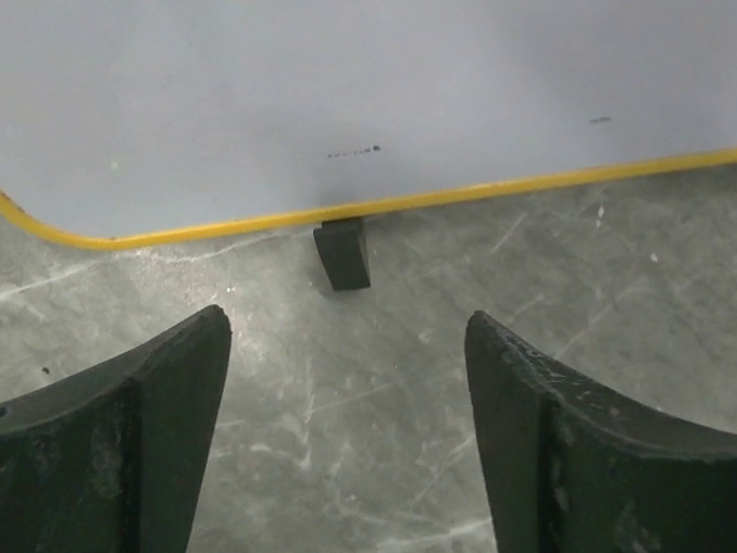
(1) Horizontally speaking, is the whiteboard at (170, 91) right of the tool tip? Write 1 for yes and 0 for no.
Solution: 0
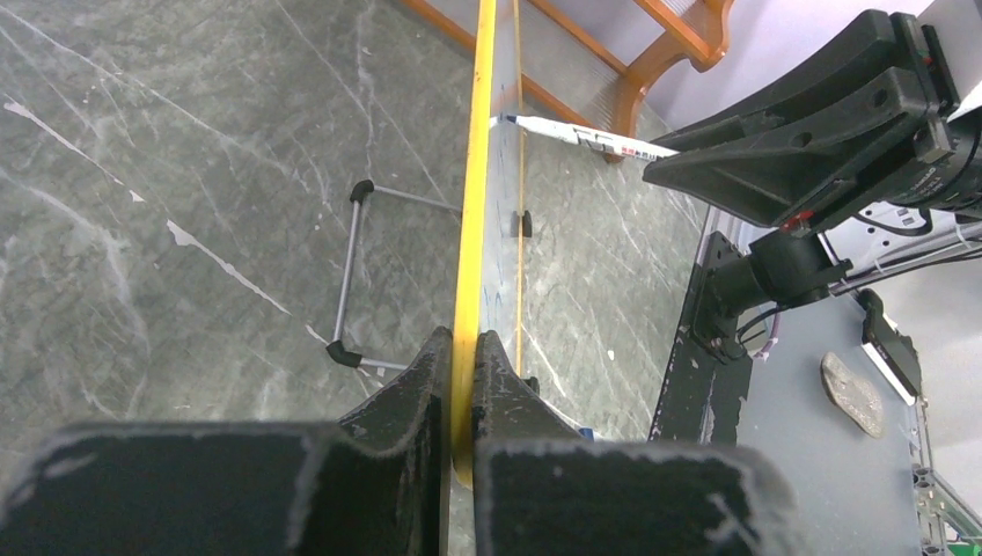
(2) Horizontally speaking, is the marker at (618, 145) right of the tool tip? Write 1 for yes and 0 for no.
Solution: 1
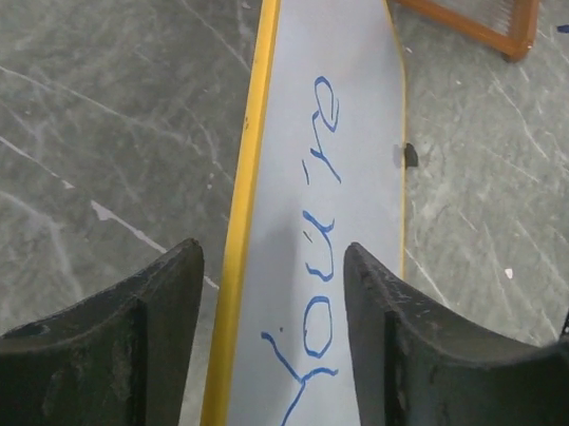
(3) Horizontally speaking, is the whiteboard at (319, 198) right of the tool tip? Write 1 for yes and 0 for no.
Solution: 1
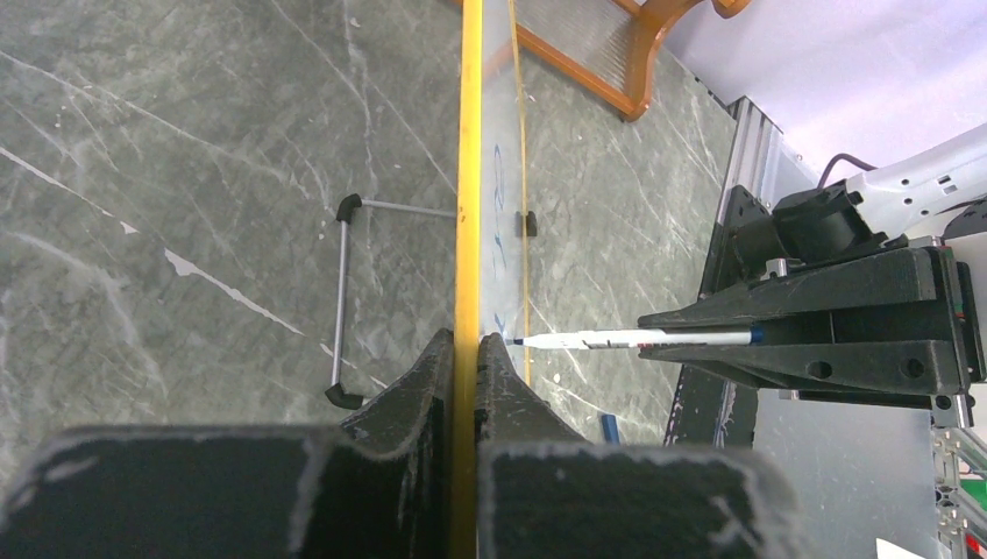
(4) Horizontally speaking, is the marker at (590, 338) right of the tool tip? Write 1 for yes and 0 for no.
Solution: 1
